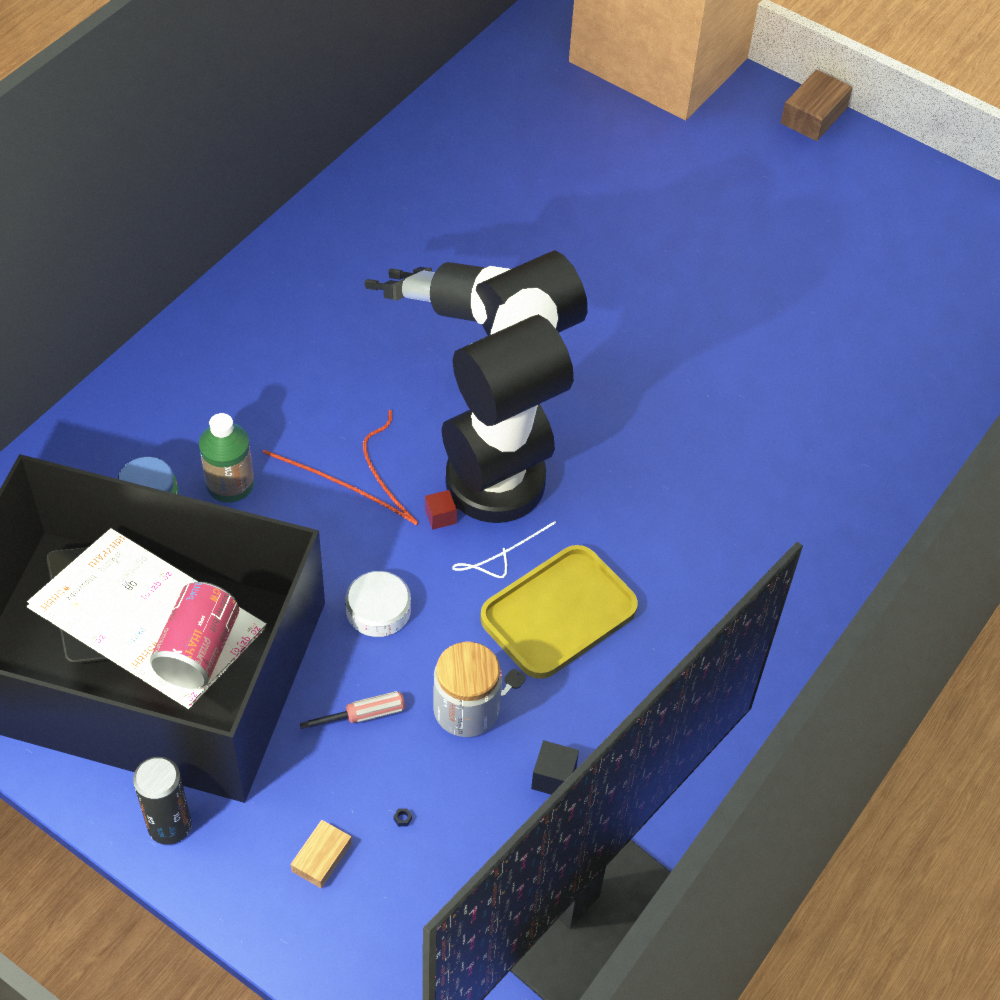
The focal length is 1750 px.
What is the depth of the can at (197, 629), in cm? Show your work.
Real size ≈ 12.7 cm
Opposite edges: (172, 684), (217, 586)
Size in pixels = √((217 - 172)² + (684 - 586)²) = 108 px
Distance = focal length × real size / size in pixels = 1750 × 12.7 / 108 = 205.8 cm
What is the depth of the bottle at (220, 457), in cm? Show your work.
Real size ≈ 6.3 cm
Opposite edges: (202, 461), (250, 453)
Size in pixels = √((250 - 202)² + (461 - 453)²) = 49 px
Distance = focal length × real size / size in pixels = 1750 × 6.3 / 49 = 225.0 cm
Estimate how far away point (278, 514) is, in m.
2.379
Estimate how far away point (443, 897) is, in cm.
206.8
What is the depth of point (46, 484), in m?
2.243
